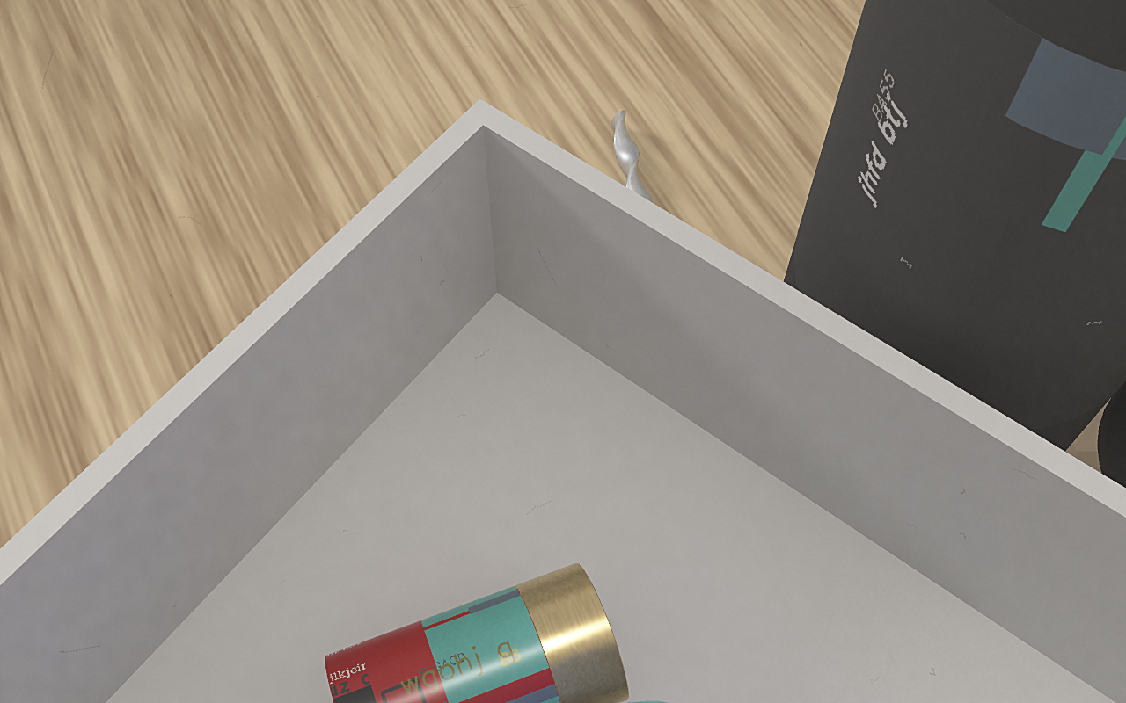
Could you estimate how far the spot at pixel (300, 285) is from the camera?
25.7 centimetres
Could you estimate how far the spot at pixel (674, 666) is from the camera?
28.9 centimetres
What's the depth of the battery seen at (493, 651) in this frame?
25.7 centimetres
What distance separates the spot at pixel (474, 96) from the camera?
38.3 centimetres
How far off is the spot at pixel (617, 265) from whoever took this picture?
28.7 centimetres
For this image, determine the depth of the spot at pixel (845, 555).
30.3 centimetres
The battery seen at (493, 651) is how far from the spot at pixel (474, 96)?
19.4 centimetres
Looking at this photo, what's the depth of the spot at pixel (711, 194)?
36.4 centimetres
